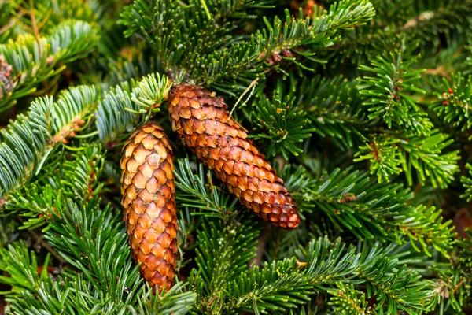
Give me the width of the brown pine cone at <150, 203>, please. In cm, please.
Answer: 3.3 cm
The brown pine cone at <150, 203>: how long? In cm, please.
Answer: 10.9 cm
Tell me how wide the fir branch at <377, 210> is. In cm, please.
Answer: 4.0 cm
